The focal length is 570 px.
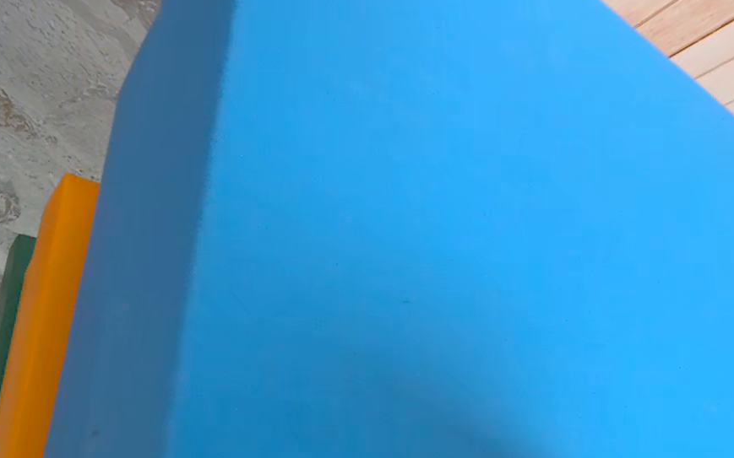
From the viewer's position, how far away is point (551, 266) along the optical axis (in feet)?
0.34

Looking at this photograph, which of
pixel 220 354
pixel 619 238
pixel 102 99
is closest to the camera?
pixel 220 354

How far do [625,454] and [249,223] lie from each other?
82mm

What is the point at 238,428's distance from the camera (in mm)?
66

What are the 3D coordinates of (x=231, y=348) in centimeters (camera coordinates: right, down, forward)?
(-1.6, 1.4, 6.8)

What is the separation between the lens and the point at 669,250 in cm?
13.1

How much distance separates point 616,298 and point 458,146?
1.84 inches

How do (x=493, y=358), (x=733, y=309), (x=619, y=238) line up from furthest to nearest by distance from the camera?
(x=733, y=309)
(x=619, y=238)
(x=493, y=358)

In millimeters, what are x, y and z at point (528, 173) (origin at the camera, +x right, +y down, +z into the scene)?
(30, -9, 107)

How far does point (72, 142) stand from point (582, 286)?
401mm

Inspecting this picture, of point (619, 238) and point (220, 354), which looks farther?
point (619, 238)

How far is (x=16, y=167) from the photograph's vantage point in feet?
1.26

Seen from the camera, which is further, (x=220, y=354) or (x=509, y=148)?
(x=509, y=148)

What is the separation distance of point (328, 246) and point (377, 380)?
1.9 centimetres

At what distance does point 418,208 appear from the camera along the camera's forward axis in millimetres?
89

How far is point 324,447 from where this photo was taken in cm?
7.1

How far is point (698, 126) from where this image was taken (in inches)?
5.98

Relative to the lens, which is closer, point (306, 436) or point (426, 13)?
point (306, 436)

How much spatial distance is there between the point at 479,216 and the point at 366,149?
0.93 inches

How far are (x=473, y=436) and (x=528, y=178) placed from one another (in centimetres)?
4.6

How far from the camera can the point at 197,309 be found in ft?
0.22

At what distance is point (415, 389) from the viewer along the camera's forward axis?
3.20 inches

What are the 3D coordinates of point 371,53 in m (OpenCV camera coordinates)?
(0.000, -0.025, 0.091)
